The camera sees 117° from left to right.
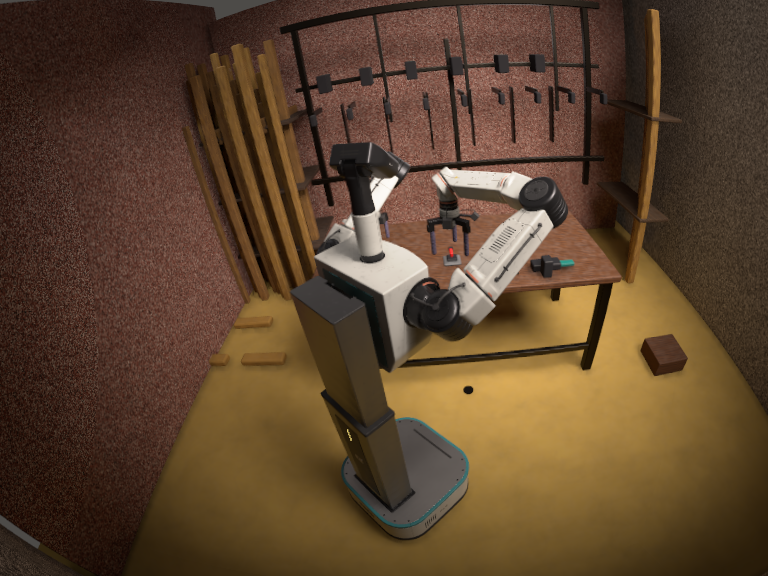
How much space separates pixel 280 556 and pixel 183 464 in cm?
93.1

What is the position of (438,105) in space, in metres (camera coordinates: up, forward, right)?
(1.607, 3.032, 0.480)

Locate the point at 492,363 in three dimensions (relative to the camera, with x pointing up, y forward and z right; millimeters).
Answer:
(-492, 2354, 707)

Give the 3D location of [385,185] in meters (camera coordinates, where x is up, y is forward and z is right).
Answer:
(0.342, 1.228, 0.005)

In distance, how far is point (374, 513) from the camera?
140.8 cm

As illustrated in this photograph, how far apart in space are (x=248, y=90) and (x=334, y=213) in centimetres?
163.2

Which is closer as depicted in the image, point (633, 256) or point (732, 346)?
point (732, 346)

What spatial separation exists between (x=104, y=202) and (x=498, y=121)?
3128 millimetres

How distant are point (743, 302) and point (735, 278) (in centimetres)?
18.1

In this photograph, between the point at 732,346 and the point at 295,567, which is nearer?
the point at 295,567

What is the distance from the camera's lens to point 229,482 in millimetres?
1858

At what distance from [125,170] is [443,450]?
94.49 inches

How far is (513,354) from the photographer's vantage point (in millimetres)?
2102

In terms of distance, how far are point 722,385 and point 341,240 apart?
255.7 cm

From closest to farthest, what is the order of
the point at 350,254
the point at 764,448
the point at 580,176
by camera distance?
the point at 350,254 < the point at 764,448 < the point at 580,176

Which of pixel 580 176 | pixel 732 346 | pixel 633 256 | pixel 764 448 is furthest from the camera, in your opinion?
pixel 580 176

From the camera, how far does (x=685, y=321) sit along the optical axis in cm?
225.6

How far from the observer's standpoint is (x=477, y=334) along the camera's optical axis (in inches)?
102.45

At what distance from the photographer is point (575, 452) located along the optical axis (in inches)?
67.06

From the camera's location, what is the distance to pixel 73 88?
135.9 centimetres

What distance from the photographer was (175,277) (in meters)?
2.38

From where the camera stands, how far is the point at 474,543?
142.9cm

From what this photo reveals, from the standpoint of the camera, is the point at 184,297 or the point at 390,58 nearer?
the point at 184,297
